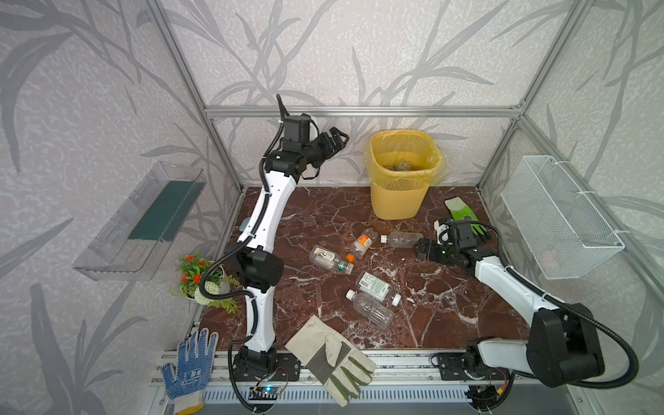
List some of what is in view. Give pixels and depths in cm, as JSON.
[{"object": "yellow ribbed plastic bin", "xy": [403, 163], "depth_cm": 107.8}, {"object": "white wire mesh basket", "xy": [565, 235], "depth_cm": 65.1}]
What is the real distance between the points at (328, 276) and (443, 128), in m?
0.763
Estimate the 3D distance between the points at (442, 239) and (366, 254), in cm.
31.7
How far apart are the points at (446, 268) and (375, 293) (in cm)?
30.6
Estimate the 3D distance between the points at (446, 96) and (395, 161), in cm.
31.7
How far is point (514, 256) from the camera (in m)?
1.050
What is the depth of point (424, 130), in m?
1.064
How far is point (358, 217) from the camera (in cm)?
112.9
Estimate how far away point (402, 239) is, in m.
1.016
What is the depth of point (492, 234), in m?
1.065
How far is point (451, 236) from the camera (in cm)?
71.8
